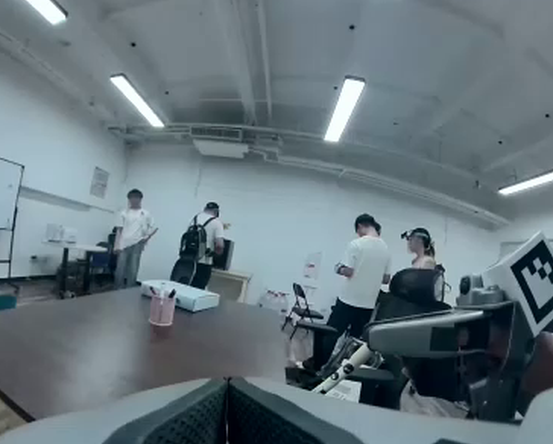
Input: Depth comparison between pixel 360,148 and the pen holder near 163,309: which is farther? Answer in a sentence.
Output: Pixel 360,148 is the more distant one.
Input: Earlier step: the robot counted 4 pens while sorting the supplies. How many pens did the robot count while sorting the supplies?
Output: The robot counted 4 pens.
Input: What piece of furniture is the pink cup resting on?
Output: A brown table.
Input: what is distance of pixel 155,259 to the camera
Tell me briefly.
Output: Around 4.12 meters.
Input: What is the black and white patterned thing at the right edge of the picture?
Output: It is a square printed marker, like the tags used for visual tracking.
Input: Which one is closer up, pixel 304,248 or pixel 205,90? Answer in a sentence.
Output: That would be pixel 205,90.
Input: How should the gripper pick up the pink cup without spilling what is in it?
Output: Grip it gently around its sides and keep it upright while lifting.
